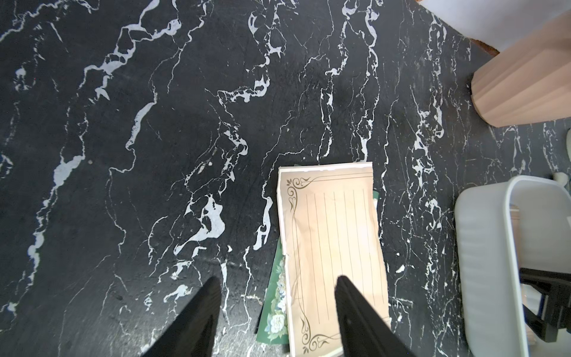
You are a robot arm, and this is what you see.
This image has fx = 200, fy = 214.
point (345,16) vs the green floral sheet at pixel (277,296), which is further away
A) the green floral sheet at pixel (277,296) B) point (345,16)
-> B
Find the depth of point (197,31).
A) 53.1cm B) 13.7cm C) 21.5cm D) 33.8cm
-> C
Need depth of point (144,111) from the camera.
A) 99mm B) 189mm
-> B
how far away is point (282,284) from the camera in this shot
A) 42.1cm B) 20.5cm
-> B
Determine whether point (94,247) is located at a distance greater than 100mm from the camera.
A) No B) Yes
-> B
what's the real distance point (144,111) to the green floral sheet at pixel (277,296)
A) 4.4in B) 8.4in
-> B
